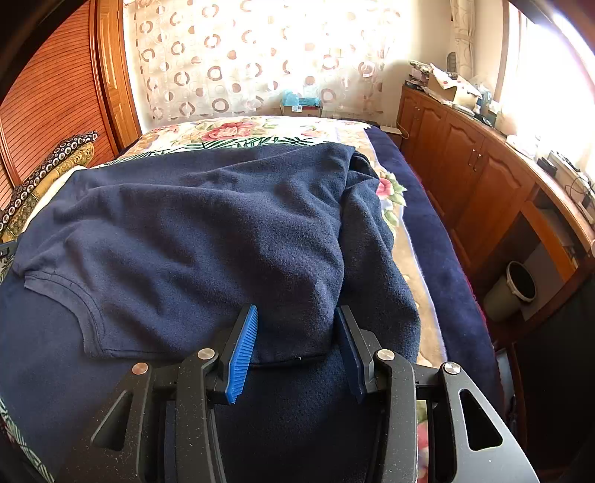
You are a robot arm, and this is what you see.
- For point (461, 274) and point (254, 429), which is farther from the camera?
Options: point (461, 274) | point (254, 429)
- point (461, 274)
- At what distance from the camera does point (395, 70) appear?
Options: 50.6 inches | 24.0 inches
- 50.6 inches
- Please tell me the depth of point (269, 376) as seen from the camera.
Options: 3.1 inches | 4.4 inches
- 4.4 inches
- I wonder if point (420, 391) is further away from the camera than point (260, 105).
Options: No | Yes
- No
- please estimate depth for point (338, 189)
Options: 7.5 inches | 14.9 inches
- 7.5 inches
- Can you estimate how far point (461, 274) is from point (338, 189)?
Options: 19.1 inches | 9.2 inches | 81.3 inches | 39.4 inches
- 19.1 inches
